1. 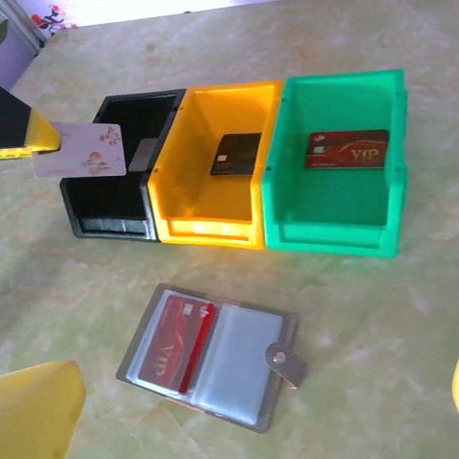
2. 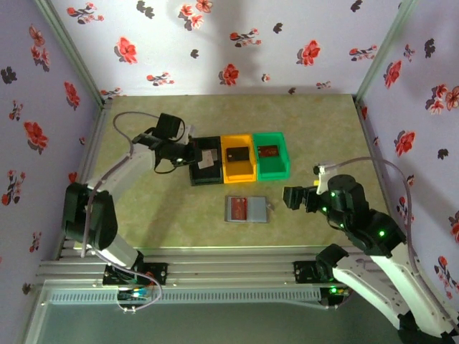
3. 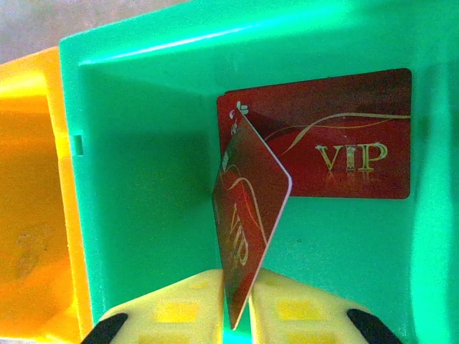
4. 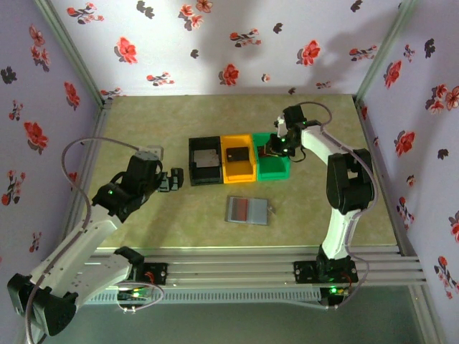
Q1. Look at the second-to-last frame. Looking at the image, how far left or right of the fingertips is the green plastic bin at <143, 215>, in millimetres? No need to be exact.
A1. Maybe 37 millimetres to the left.

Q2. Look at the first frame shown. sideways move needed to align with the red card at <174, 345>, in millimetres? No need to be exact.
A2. 86 millimetres to the left, roughly.

